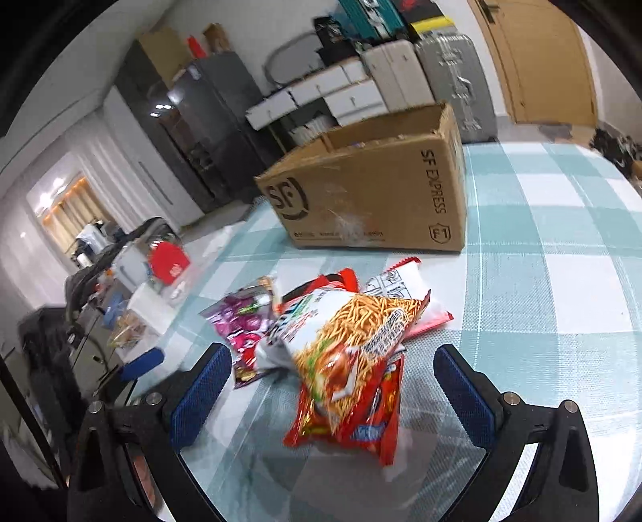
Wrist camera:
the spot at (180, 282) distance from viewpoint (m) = 0.76
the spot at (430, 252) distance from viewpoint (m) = 0.23
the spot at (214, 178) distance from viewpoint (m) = 2.42
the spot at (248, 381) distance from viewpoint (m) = 0.21
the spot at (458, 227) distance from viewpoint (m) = 0.19
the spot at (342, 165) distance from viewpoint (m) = 0.20
